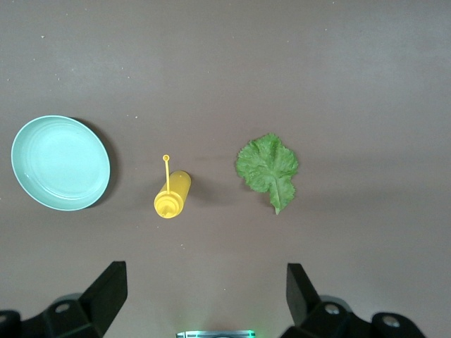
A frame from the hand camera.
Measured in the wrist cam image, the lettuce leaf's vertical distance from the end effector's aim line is 2.4 cm up.
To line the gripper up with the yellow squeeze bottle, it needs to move 7.5 cm left.
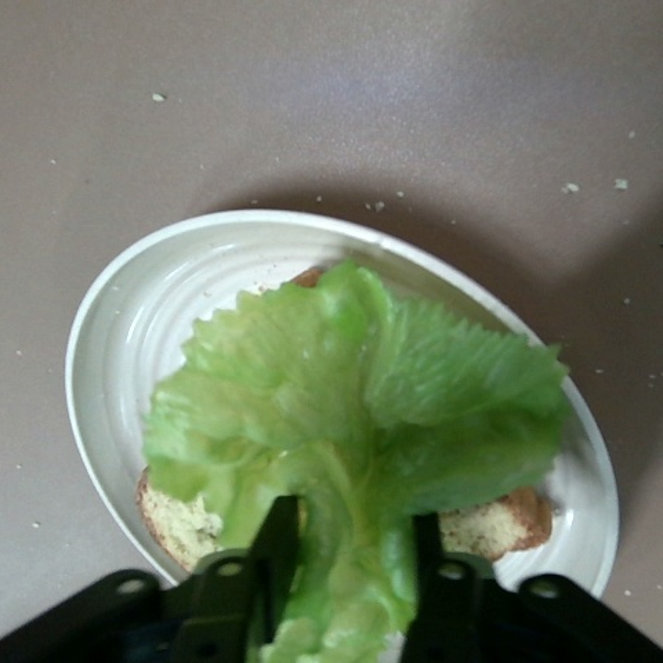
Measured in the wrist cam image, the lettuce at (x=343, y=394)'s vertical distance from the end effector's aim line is 4.7 cm up.
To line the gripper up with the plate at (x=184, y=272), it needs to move 5.6 cm left.
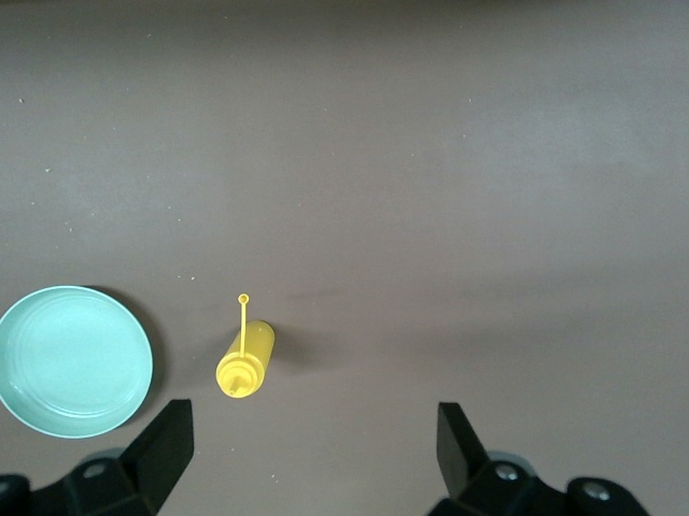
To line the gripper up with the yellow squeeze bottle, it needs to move 9.1 cm left.
